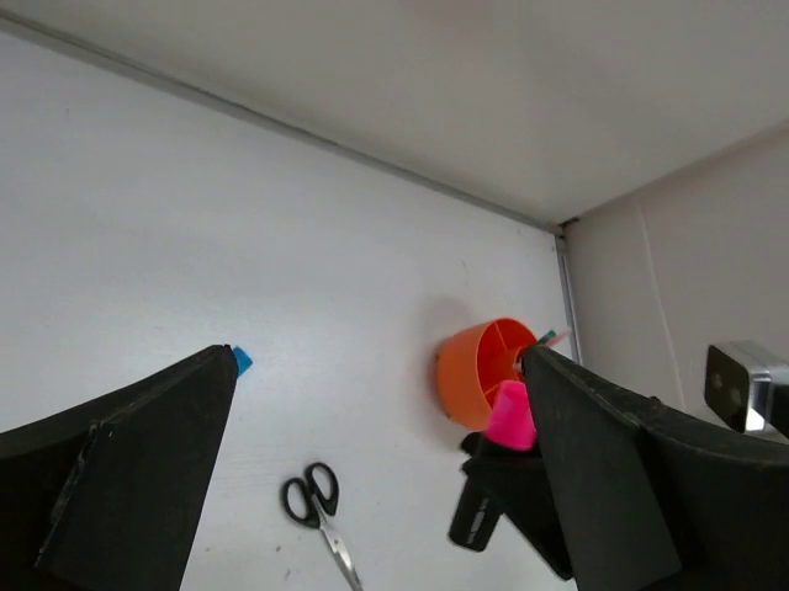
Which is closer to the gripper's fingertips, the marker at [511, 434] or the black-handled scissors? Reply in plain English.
From the fingertips, the nearer of the marker at [511, 434] and the black-handled scissors is the marker.
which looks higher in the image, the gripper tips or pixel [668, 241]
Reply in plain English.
Pixel [668, 241] is higher in the image.
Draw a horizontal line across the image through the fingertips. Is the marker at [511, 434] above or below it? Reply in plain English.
The marker at [511, 434] appears below the fingertips in the image.
